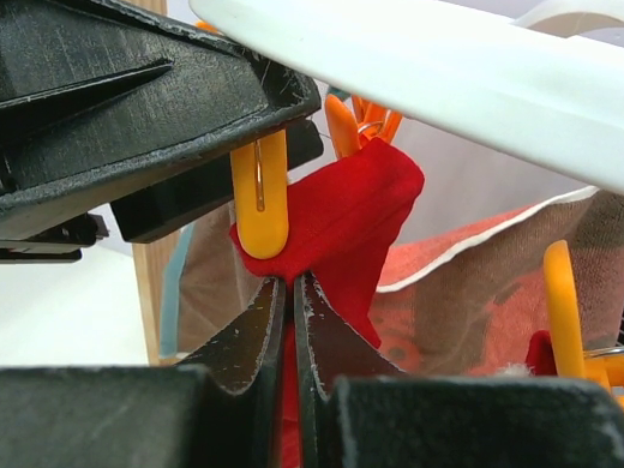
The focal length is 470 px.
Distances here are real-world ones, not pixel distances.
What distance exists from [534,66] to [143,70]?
3.46 inches

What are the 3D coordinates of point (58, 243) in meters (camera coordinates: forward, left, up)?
(0.132, 0.072, -0.003)

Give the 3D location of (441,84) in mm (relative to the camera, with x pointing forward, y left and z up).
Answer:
(86, -24, 27)

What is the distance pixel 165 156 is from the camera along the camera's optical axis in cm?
11.2

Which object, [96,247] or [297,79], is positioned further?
[96,247]

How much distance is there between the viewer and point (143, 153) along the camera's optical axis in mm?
112

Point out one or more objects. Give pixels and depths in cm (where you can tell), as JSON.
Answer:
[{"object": "orange clip", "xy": [261, 210], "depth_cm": 13.0}, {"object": "red sock", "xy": [358, 210], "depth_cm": 14.6}, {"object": "hanger", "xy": [437, 53]}]

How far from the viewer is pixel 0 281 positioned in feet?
2.316

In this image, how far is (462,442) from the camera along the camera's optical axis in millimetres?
32

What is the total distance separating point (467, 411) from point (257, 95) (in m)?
0.097

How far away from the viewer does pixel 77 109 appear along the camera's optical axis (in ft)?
0.371

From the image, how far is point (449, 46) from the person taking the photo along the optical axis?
84 millimetres

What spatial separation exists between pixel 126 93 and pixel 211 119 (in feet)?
0.073

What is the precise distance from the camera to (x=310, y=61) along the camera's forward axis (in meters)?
0.096

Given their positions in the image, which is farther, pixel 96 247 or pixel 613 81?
pixel 96 247

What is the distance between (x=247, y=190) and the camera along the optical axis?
0.422 ft

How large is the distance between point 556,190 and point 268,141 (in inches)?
17.19

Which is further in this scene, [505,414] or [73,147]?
[73,147]
